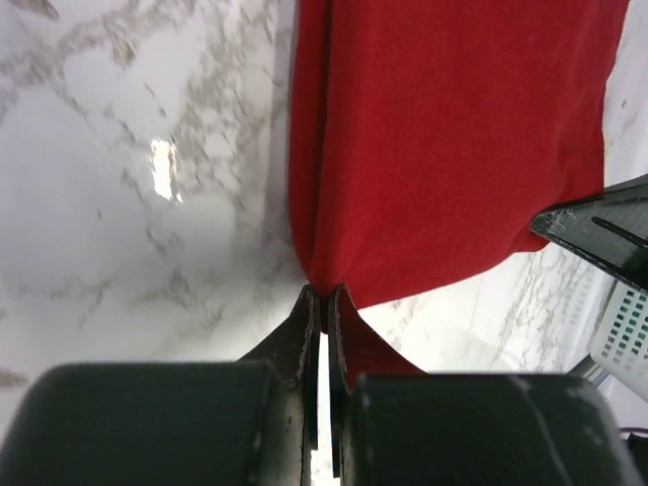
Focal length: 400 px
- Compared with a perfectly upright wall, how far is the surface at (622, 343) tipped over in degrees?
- approx. 17 degrees
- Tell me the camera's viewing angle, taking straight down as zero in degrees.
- approx. 44 degrees
